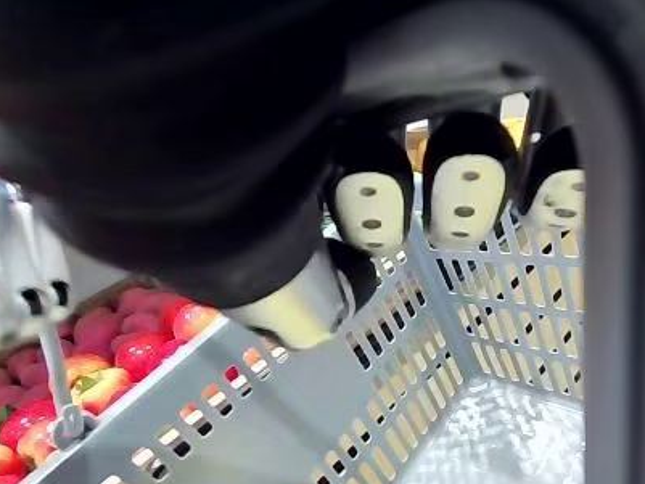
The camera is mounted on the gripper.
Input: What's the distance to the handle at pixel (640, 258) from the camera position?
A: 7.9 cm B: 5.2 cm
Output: B
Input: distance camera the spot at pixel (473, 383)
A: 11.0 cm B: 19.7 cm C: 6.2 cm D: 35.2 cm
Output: D
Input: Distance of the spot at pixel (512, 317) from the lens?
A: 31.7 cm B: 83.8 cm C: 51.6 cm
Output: A
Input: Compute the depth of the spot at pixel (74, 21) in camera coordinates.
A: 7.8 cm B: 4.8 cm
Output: B
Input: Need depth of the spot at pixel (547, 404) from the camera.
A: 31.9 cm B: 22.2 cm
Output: A
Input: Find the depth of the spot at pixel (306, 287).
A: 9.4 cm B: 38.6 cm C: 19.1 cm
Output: A
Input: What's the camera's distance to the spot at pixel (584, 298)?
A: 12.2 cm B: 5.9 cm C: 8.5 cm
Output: B
